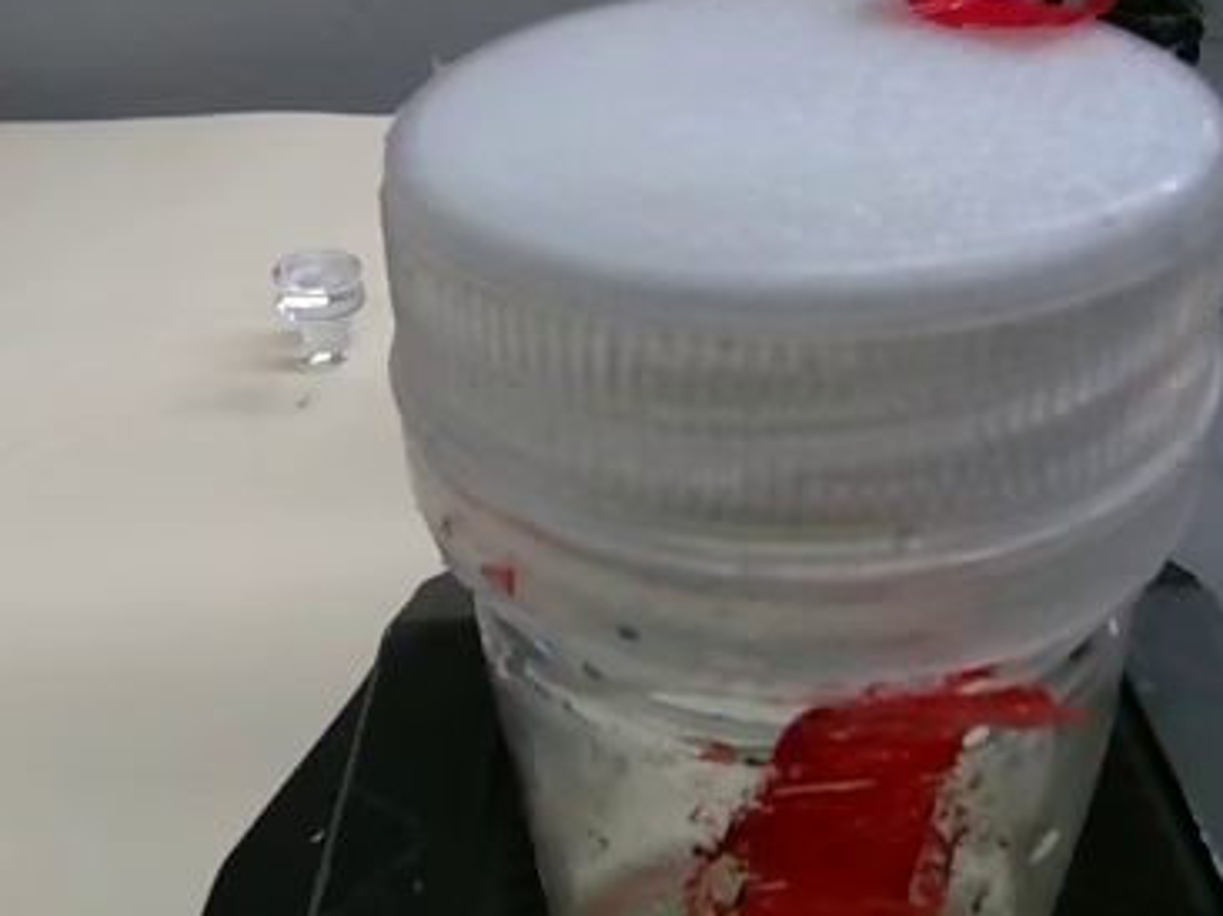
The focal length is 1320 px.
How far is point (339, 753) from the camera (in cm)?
6.6
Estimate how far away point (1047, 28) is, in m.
0.067
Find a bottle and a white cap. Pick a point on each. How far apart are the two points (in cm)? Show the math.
Bottle: pixel (780, 493), depth ≈ 5.3 cm
White cap: pixel (913, 392), depth ≈ 5.2 cm
Offset in the image plane ≈ 0.7 cm
Depth offset = 5.3 − 5.2 = 0.1 cm
Total distance = √(offset in the image plane² + depth offset²) = √(0.7² + 0.1²) = 0.7 cm
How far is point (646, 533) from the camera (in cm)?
5.5
